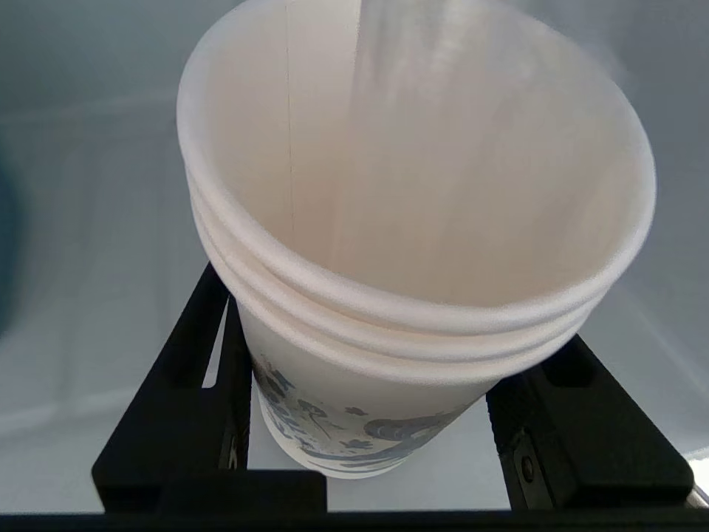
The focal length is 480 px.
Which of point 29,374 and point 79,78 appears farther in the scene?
point 79,78

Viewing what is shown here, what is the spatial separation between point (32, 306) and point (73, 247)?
30mm

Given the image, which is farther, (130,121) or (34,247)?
(130,121)

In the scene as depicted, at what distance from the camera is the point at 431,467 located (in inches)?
6.19

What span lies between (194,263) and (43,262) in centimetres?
6.0

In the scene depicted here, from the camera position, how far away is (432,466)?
6.21 inches

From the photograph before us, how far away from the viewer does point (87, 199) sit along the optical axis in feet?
0.684

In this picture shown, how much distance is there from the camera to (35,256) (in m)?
0.187

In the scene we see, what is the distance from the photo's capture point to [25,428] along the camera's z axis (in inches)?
5.81

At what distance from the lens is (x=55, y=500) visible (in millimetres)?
137

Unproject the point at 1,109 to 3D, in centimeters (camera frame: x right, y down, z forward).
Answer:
(-17.7, -7.9, 23.0)

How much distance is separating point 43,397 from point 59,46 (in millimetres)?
154

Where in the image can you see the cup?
[364, 414]

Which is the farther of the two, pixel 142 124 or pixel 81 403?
pixel 142 124

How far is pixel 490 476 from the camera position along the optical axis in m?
0.158

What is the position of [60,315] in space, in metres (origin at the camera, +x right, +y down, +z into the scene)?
(-0.109, 0.018, 0.172)

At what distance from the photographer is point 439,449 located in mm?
162

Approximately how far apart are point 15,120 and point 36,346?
13.2 centimetres
